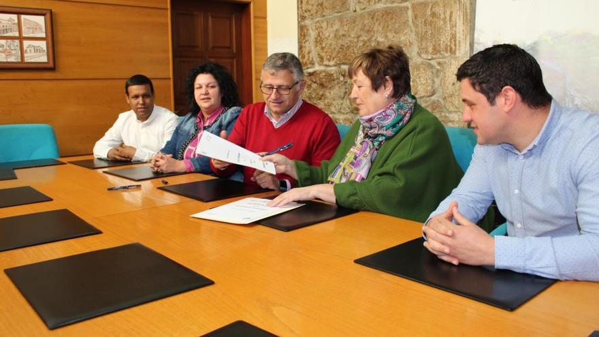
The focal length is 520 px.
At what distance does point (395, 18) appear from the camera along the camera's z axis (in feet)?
11.5

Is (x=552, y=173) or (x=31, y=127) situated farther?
(x=31, y=127)

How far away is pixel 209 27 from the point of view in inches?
204

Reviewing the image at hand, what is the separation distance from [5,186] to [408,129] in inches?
65.6

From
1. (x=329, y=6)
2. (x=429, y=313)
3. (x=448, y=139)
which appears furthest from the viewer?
(x=329, y=6)

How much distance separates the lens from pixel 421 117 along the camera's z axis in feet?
6.18

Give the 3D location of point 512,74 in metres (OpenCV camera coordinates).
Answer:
(0.51, -0.23, 1.26)

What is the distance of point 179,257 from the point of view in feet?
4.08

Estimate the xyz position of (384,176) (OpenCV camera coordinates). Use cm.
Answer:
(29, 3, 179)

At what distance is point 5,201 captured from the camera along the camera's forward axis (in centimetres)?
188

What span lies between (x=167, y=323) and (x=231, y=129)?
2066mm

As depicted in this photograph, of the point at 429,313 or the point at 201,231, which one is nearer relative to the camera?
the point at 429,313

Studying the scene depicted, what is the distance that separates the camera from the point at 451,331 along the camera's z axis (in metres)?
0.85

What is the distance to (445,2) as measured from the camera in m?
3.19

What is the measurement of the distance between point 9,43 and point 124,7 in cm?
99

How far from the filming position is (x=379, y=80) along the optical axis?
1936 mm

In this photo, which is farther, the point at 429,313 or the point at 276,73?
the point at 276,73

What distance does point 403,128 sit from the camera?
74.6 inches

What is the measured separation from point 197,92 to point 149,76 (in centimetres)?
205

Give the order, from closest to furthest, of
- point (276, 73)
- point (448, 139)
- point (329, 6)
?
point (448, 139), point (276, 73), point (329, 6)

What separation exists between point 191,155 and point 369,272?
193 cm

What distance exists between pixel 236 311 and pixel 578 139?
0.89 meters

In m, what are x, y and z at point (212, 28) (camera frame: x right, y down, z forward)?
(-0.87, -1.39, 5.21)
